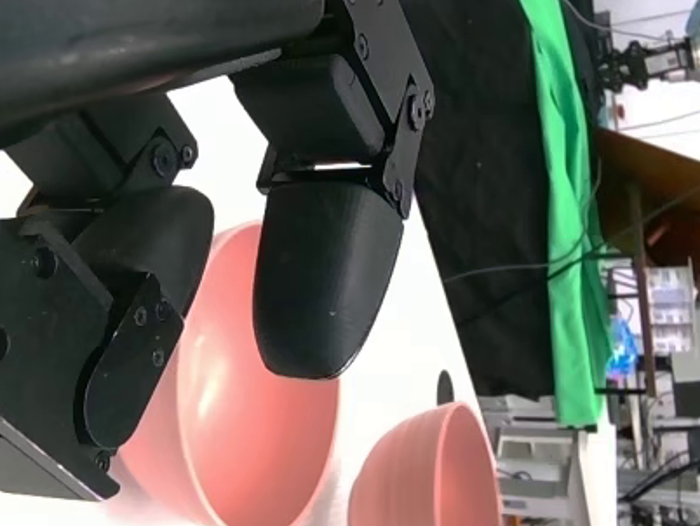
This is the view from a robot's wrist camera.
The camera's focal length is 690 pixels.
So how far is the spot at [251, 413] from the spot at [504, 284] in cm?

75.1

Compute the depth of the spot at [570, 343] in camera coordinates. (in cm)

106.2

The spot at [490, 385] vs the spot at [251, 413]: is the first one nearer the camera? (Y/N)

N.

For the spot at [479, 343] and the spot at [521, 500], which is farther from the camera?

spot at [521, 500]

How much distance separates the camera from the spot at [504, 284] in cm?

101.8

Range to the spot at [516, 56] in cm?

80.6

